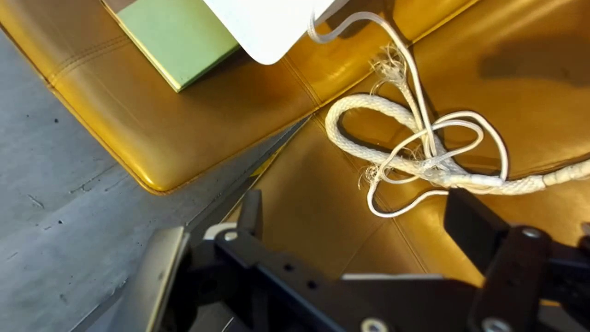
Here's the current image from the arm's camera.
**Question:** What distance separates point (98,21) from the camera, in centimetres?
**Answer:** 38.6 centimetres

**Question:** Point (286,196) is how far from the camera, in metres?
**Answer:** 0.463 metres

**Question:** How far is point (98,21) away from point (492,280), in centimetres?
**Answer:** 45.1 centimetres

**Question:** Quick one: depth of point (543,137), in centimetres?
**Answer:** 38.9 centimetres

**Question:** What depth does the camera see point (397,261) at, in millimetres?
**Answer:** 543 millimetres

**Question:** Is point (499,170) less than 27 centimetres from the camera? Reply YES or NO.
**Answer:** NO

